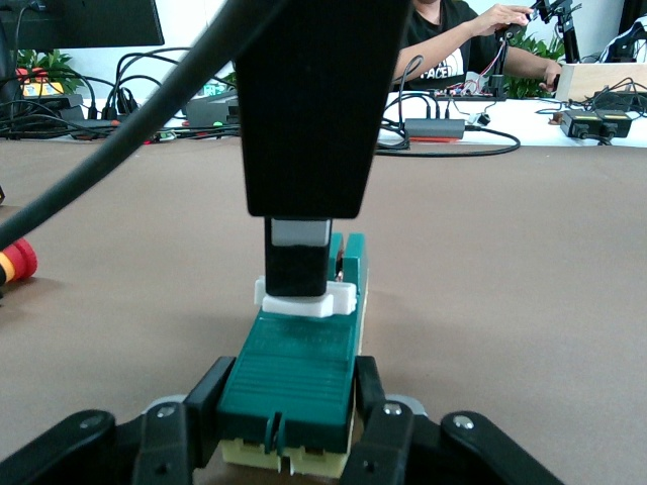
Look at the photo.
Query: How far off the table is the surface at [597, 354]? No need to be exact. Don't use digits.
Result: zero centimetres
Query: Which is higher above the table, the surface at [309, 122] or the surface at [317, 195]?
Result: the surface at [309, 122]
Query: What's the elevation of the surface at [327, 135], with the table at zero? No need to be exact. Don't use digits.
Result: eleven centimetres
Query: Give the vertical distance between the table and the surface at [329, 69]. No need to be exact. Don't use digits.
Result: thirteen centimetres
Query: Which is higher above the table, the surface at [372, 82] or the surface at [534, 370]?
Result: the surface at [372, 82]
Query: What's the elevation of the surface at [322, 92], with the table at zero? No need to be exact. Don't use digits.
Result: twelve centimetres
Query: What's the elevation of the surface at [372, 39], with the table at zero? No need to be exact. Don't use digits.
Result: thirteen centimetres
